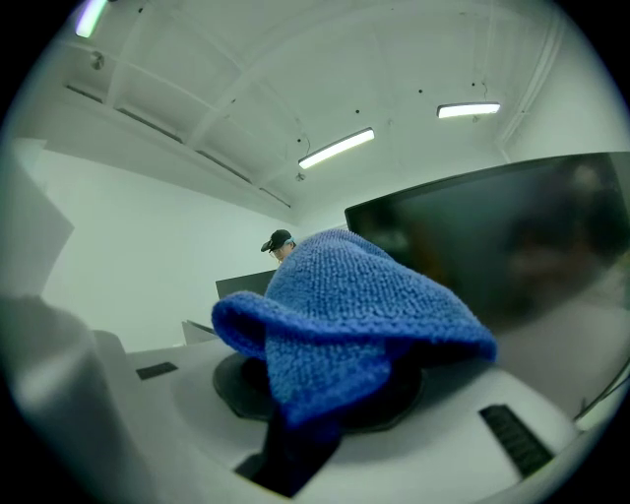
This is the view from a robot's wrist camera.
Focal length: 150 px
Input: From the camera's point of view, which is nearer: point <367, 137> or point <262, 243>?
Output: Point <367, 137>
Input: How far back is point <328, 221> relative to point <198, 217>, as seen by the camera?
Output: About 6.0 ft
Input: Guess how far point <353, 119> is from the lens.
Output: About 6.3 ft
Input: Is point <434, 154> out past 4 ft from the camera?
Output: Yes
Input: Camera distance of point <312, 136>?
Output: About 7.1 ft
